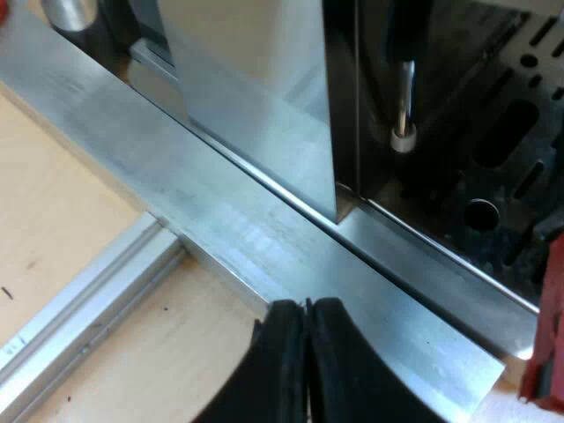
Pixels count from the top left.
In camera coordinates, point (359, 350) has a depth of 9.3 centimetres.
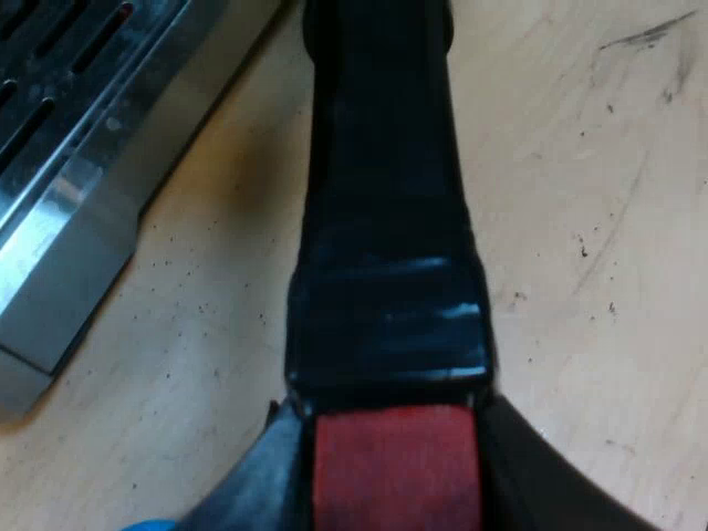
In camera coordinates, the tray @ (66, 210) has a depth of 22.2 centimetres.
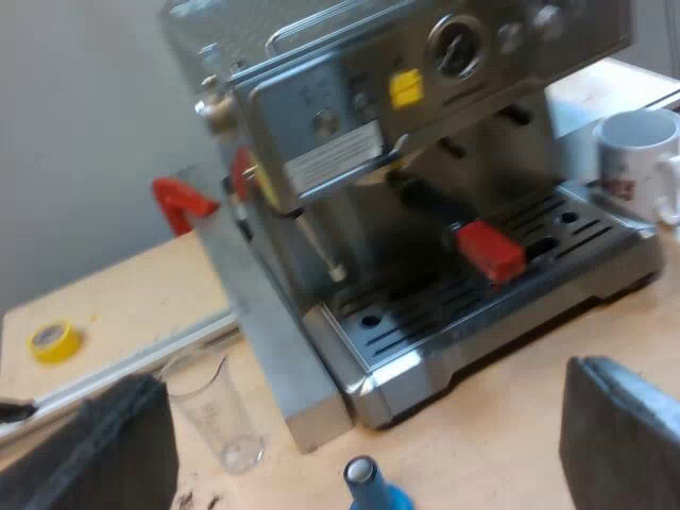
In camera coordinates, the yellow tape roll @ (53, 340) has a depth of 74.4 centimetres.
